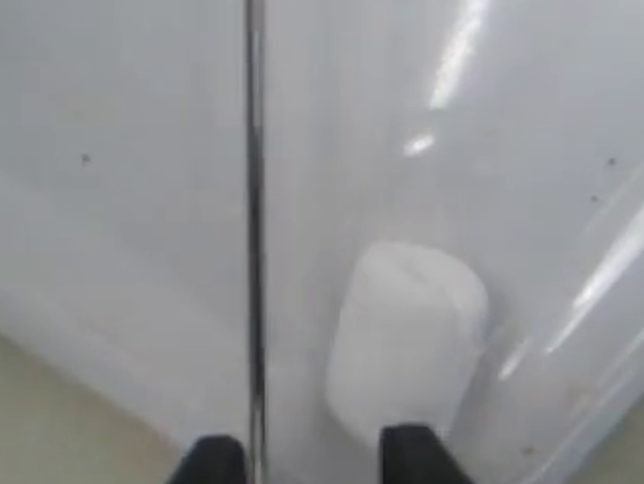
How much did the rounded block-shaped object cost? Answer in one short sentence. I can't tell its price from the photo.
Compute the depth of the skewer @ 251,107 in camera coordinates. Its depth is about 14.0 cm.
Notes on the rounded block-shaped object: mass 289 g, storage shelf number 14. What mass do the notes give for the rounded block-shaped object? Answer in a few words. 289 g
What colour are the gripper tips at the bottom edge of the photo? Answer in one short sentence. The gripper tips are black.
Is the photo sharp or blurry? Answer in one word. Blurry
